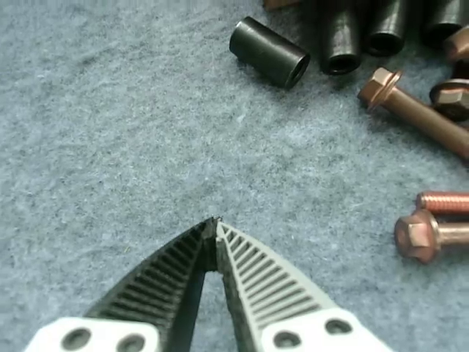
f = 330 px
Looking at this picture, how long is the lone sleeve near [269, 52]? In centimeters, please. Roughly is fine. Roughly 4cm at its longest.
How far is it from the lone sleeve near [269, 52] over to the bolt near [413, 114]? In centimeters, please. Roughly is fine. Straight line: 7cm.
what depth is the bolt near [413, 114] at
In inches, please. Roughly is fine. Looks like 5in.
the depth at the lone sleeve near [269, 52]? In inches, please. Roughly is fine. About 6in.
